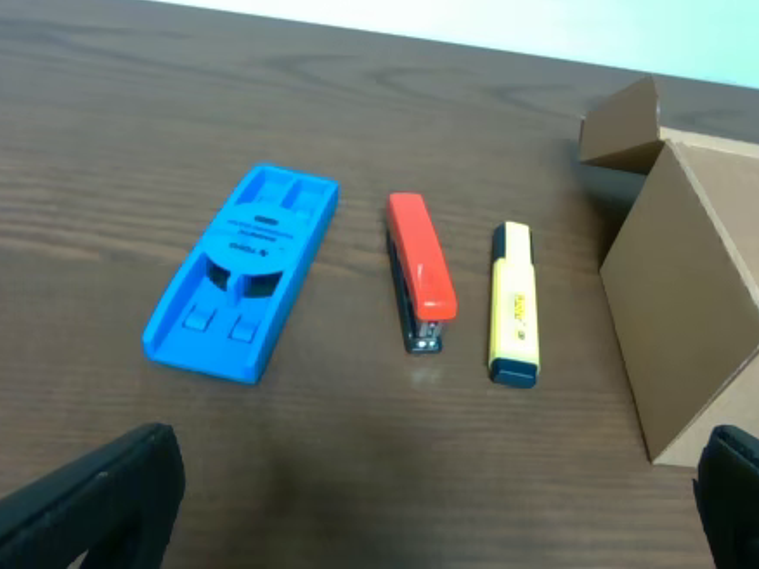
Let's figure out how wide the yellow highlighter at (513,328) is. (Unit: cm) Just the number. 2.5
